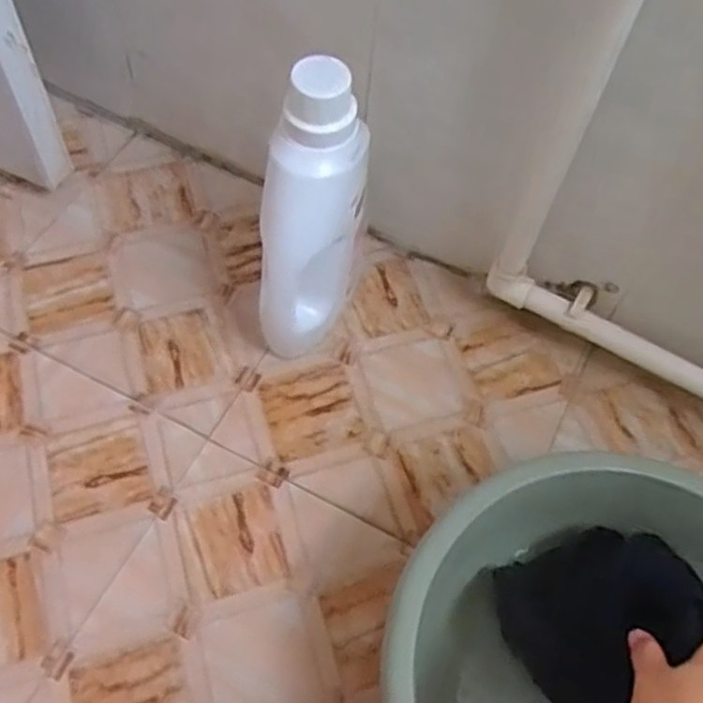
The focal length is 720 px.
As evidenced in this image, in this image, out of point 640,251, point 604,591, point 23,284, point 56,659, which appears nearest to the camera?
point 604,591

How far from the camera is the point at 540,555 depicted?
2.044 feet

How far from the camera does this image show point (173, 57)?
2.554ft

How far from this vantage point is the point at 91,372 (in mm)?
741

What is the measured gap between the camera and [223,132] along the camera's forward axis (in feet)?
2.712

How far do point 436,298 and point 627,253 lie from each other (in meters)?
0.199

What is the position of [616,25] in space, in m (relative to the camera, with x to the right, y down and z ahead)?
(0.179, -0.220, 0.487)

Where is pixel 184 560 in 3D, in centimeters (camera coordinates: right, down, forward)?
(-14.9, 18.7, 64.3)

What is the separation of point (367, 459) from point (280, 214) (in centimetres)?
25.0

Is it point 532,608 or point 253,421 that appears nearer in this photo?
point 532,608

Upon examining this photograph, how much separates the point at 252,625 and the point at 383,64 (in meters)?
0.504

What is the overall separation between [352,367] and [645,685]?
1.313ft

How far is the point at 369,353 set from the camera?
0.743m

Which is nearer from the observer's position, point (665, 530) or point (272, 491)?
point (665, 530)

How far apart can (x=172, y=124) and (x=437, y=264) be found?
0.361 meters

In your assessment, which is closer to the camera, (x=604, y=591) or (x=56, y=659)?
(x=604, y=591)

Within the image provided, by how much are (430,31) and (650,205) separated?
0.240 m

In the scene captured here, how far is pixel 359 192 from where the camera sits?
0.617 meters

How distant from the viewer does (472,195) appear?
0.682 metres

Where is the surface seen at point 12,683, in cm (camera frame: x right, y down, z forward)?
(-27.6, 27.1, 58.7)

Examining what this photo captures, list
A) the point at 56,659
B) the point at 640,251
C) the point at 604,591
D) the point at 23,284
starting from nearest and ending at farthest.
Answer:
the point at 604,591, the point at 56,659, the point at 640,251, the point at 23,284

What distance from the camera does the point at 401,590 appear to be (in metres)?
0.516

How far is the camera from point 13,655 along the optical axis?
0.598 metres
